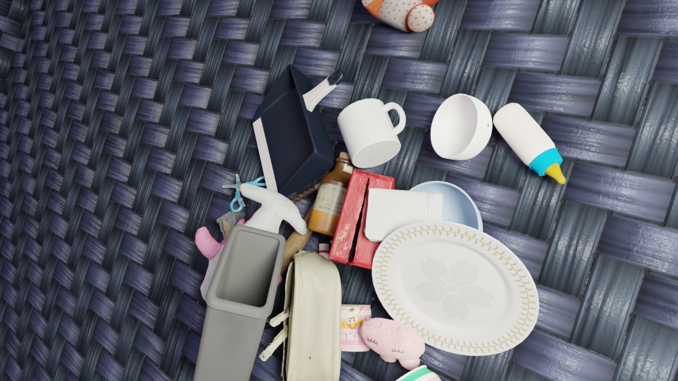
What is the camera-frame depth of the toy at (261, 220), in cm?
95.6
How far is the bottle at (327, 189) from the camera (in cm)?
90.1
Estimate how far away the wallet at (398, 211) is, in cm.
73.8
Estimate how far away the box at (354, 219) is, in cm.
81.8
